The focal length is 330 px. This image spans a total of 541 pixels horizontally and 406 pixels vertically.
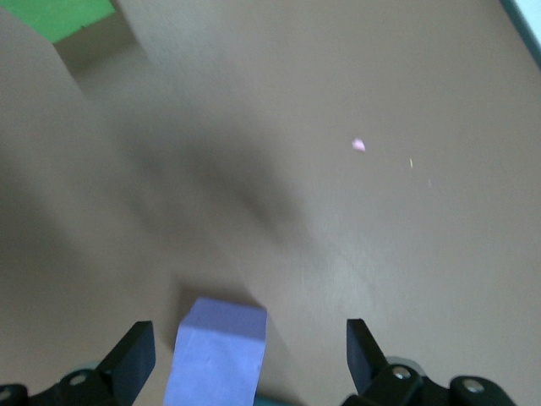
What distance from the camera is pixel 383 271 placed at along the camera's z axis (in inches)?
10.77

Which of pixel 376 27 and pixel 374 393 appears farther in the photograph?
pixel 376 27

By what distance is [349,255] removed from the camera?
10.74 inches

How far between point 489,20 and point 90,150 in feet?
1.133

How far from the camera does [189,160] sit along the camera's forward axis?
268mm

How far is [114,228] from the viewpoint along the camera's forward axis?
0.270m

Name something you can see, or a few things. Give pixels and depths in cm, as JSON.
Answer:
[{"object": "purple block", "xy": [218, 359], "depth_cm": 22.4}]

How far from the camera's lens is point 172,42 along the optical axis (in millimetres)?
265

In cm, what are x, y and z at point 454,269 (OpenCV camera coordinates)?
(15.4, 5.5, 27.4)

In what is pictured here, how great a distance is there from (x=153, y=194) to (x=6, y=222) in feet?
0.410

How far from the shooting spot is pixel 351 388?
278 mm

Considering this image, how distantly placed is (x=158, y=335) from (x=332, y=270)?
15.7 centimetres

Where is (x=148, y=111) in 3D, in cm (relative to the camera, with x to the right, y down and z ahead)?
(-10.2, -7.6, 26.7)

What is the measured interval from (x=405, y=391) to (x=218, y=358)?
15.9cm

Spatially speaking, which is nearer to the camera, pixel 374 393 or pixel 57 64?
pixel 374 393

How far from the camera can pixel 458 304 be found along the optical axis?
276 mm

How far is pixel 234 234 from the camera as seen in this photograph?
27.1cm

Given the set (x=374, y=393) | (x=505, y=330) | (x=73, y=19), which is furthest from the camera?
(x=505, y=330)
